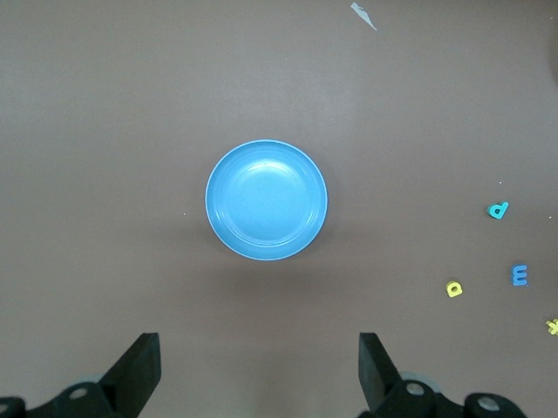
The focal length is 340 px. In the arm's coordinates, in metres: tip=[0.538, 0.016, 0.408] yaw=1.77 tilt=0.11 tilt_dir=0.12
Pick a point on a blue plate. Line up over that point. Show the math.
Blue plate: at (266, 192)
Where the gripper would land: (277, 202)
Error right in the image ≈ -0.018 m
Error up in the image ≈ 0.018 m
Image right, in the arm's axes = (cos(yaw), sin(yaw)) = (cos(1.77), sin(1.77)) = (-0.198, 0.980)
Image up, in the arm's axes = (-sin(yaw), cos(yaw)) = (-0.980, -0.198)
Move = error right × image right + error up × image up = -0.018 × (-0.198, 0.980) + 0.018 × (-0.980, -0.198) = (-0.014, -0.021) m
New position = tip + move = (0.538, 0.016) + (-0.014, -0.021) = (0.524, -0.005) m
Distance to move = √((-0.014)² + (-0.021)²) = 0.025 m
Already lined up (within 0.02 m)? 0.025 ≥ 0.02, so no
